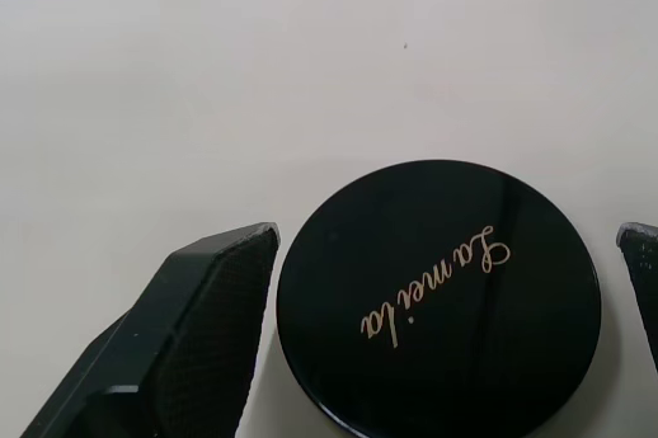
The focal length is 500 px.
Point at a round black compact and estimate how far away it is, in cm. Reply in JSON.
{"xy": [438, 302], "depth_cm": 8.2}
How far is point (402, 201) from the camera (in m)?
0.092
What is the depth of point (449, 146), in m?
0.137
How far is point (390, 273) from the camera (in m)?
0.085
